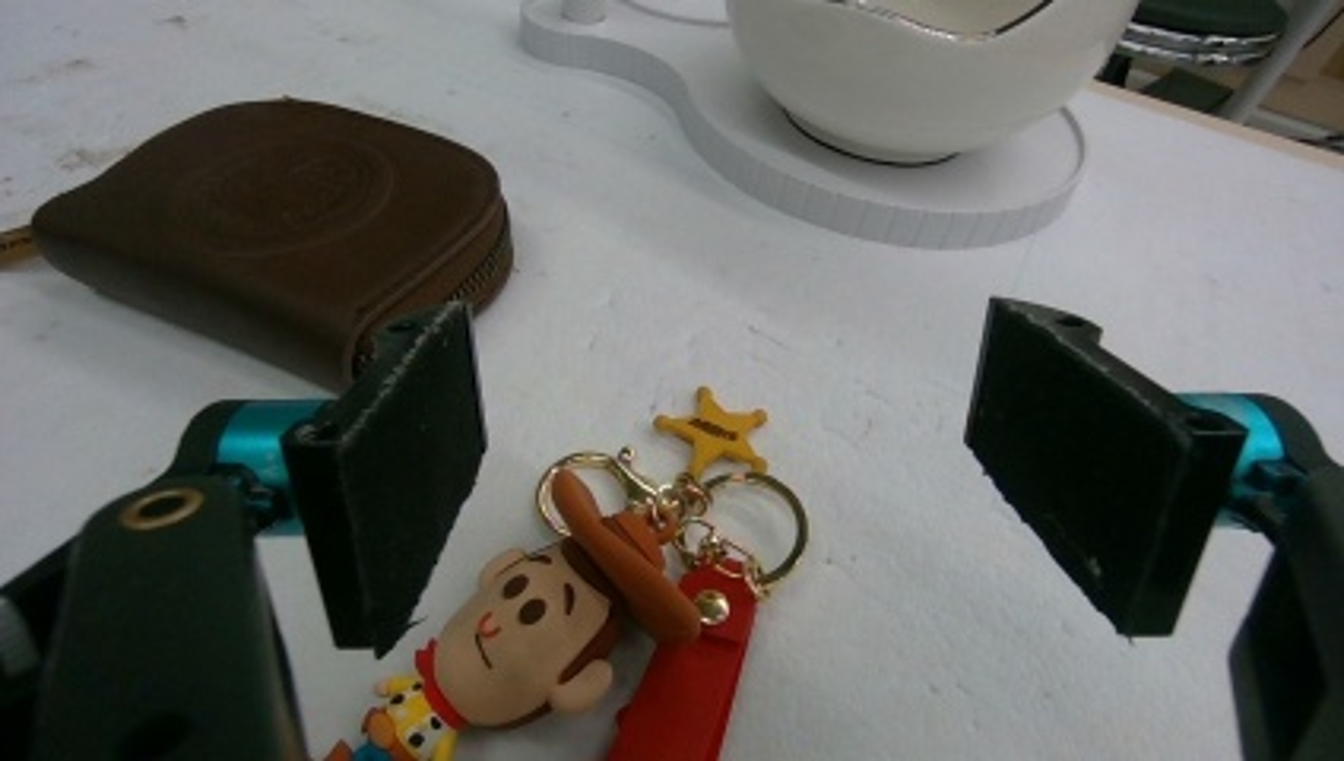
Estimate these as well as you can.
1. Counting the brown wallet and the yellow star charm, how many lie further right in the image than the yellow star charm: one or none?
none
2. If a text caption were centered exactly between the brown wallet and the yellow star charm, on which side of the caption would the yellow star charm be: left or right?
right
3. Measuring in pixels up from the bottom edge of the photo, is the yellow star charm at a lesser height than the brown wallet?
yes
